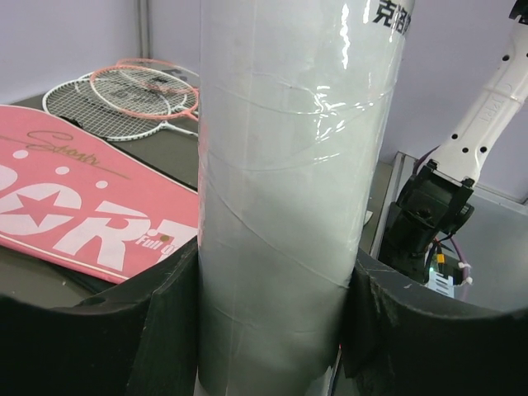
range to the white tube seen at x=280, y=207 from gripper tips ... 2.7 in
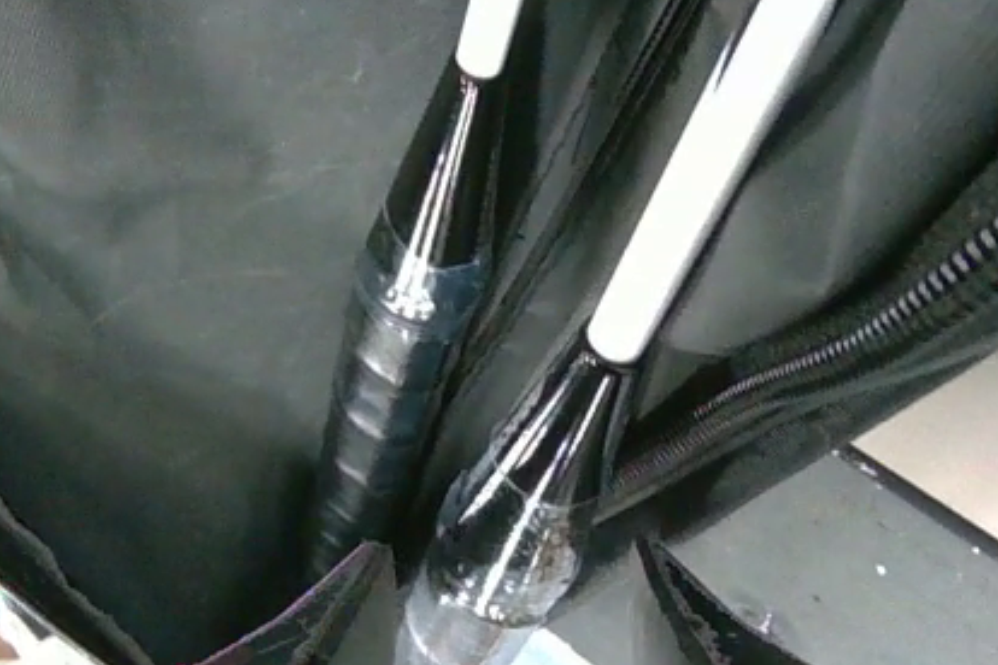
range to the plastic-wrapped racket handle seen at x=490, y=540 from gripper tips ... 0.3 in
